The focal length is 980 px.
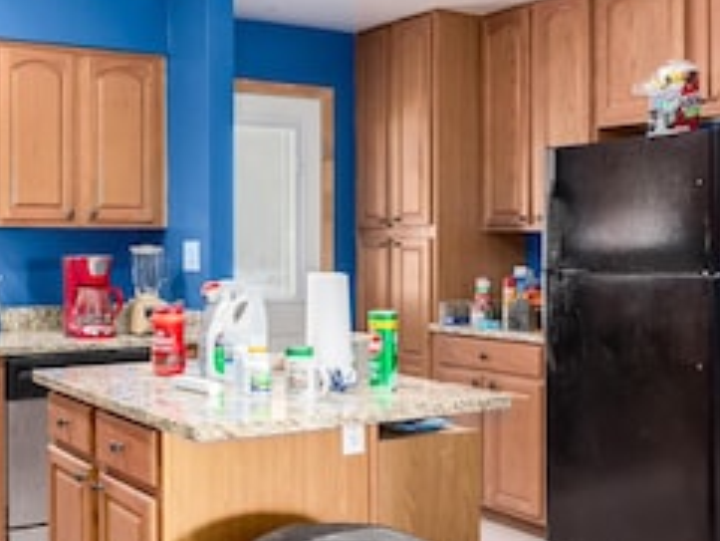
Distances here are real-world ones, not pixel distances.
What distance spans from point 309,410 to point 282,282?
10.9ft

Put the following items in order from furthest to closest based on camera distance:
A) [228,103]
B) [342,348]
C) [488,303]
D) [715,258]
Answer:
[488,303] → [228,103] → [715,258] → [342,348]

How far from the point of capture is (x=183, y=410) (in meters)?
2.25

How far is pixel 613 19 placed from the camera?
465cm

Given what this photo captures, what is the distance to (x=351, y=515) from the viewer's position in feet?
8.15

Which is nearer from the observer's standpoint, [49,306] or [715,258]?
[715,258]

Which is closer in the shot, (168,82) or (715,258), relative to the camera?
(715,258)

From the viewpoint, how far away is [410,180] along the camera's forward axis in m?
5.33

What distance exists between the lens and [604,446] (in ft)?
13.2

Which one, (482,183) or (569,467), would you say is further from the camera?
(482,183)

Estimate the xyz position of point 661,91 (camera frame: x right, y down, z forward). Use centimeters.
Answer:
(113, -69, 407)

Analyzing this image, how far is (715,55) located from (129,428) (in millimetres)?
2997

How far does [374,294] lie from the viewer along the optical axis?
18.5ft

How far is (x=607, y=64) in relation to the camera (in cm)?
468

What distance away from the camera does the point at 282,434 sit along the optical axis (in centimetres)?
228

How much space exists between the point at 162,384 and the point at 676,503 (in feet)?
6.71

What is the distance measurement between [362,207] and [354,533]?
3686 mm

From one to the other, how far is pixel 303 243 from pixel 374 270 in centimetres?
43

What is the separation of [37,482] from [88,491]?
1.32m

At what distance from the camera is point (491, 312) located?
5.33 meters

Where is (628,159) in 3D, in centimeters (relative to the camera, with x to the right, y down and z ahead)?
(98, -42, 395)

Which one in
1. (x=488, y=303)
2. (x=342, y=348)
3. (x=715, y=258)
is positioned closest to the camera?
(x=342, y=348)

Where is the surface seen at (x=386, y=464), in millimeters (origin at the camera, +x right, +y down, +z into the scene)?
(57, 494, 2550)
